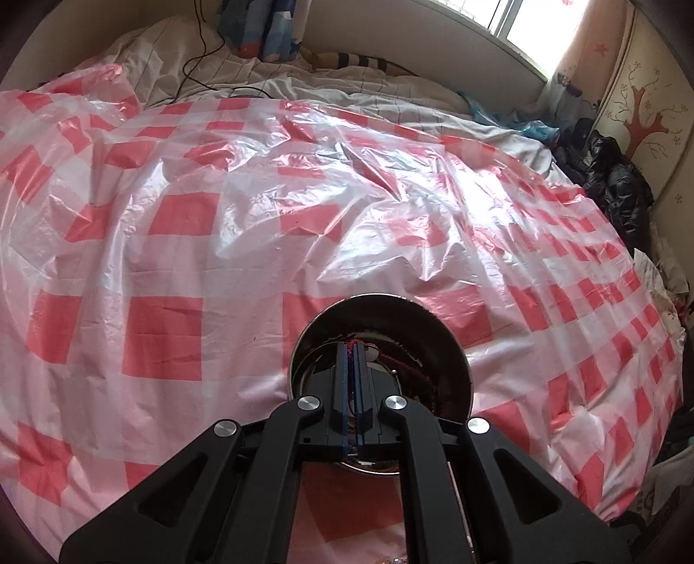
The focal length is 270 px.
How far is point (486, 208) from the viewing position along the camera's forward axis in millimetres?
350

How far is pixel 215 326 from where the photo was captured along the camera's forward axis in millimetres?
152

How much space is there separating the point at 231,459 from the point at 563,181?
1.011 meters

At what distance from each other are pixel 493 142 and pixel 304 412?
79.8cm

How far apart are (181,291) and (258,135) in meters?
0.267

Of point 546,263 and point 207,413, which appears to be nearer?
point 207,413

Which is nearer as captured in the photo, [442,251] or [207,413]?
[207,413]

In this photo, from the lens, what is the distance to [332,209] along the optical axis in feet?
0.818

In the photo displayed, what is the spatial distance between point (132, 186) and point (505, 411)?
371 mm

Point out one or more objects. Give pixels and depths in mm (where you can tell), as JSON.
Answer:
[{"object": "red cord bracelet", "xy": [391, 359]}, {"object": "black cable", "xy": [204, 52]}, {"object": "round steel tin", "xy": [451, 347], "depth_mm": 139}, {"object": "checked sheet", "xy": [182, 226], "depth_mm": 181}]

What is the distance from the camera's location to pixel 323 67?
2.033ft

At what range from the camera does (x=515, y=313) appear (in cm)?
20.9

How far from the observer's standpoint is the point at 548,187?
0.564 meters

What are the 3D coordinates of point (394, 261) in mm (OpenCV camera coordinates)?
(42, -18, 224)

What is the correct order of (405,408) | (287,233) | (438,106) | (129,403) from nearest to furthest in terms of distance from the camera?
1. (405,408)
2. (129,403)
3. (287,233)
4. (438,106)

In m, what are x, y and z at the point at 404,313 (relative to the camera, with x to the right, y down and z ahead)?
(0.035, 0.018, 0.153)

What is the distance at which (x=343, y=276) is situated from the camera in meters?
0.201

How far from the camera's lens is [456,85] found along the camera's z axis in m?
0.803
